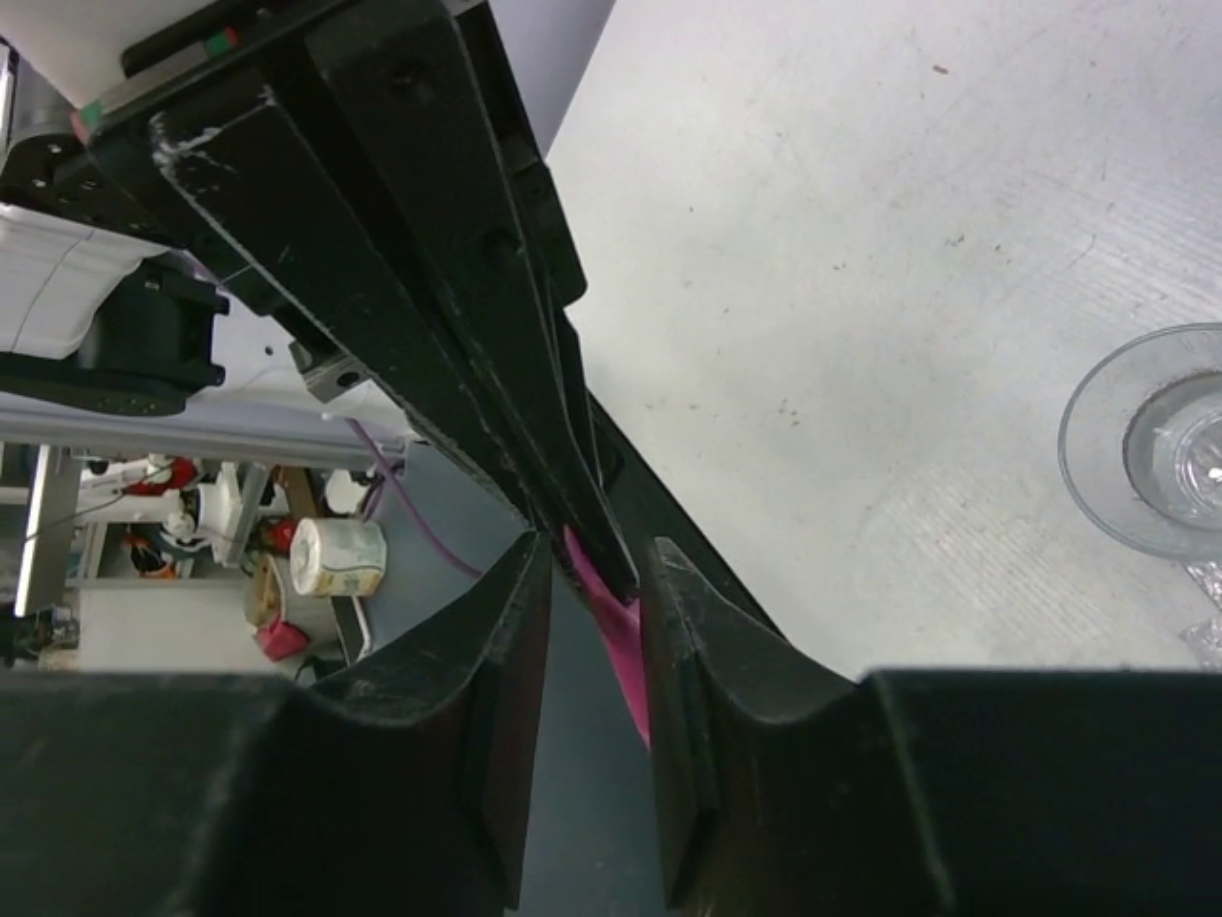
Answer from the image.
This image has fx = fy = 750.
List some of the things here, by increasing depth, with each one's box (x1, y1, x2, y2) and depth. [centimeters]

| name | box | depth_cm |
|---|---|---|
| clear glass bowl | [1058, 323, 1222, 562] | 31.1 |
| crumpled clear plastic | [1180, 562, 1222, 672] | 33.7 |
| white bucket | [290, 520, 388, 596] | 95.1 |

